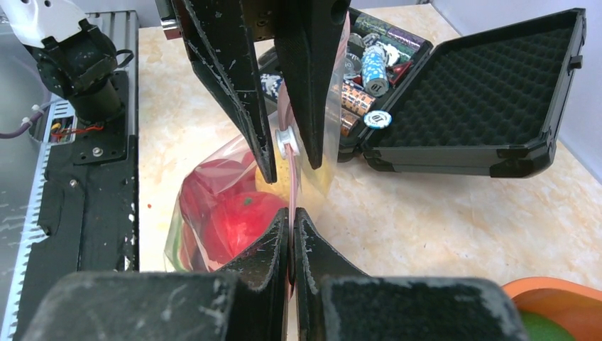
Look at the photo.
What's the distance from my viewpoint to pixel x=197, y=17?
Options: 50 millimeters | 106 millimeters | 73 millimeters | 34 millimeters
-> 106 millimeters
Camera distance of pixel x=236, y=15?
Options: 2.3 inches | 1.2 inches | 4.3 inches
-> 4.3 inches
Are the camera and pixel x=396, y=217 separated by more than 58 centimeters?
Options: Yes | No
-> No
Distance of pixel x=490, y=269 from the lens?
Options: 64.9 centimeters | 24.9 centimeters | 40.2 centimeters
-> 40.2 centimeters
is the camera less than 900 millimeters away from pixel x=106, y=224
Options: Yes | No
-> Yes
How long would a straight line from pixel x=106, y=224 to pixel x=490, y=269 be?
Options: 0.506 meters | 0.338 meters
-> 0.506 meters
